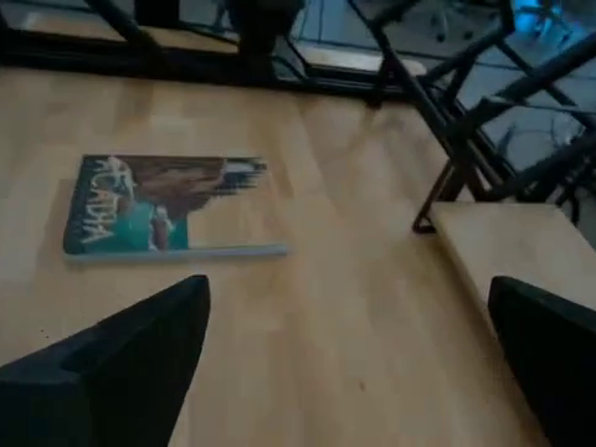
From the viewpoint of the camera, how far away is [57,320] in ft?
1.128

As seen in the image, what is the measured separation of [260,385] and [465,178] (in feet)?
1.103

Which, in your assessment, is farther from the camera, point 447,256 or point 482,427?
point 447,256

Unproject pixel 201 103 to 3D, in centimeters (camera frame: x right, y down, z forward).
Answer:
(-14.8, -18.5, 62.8)

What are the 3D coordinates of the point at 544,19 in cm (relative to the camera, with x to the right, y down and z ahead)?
(280.8, -232.7, 447.5)

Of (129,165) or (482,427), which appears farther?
(129,165)

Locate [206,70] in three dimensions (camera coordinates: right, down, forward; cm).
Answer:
(-14.8, -25.0, 66.3)

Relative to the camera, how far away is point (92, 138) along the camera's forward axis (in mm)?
524

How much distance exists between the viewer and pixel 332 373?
0.351 m

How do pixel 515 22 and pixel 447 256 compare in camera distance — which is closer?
pixel 447 256

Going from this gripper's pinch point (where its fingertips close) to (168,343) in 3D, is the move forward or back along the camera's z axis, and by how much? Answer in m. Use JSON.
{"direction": "back", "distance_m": 0.025}

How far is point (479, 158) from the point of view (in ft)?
1.861

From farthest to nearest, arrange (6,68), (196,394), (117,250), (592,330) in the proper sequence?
1. (6,68)
2. (117,250)
3. (196,394)
4. (592,330)

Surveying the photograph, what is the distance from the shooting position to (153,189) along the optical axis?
1.556 feet

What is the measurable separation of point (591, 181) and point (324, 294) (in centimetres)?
251.8

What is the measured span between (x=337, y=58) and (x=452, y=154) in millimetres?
444

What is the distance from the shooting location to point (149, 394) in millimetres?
77

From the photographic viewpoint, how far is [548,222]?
0.498m

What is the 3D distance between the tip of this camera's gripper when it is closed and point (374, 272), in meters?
0.348

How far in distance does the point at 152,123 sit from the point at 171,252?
24.0cm

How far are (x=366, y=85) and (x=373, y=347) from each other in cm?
52.7

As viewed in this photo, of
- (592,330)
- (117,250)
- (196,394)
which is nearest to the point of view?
(592,330)

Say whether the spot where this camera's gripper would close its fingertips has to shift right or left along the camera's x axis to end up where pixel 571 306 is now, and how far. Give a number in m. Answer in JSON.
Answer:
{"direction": "right", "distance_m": 0.045}

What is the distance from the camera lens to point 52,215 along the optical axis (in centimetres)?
42.4

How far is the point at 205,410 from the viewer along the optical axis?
0.311 meters

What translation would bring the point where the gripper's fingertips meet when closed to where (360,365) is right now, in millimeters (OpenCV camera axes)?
(43, 109, 252)

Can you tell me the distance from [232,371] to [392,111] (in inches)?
22.08
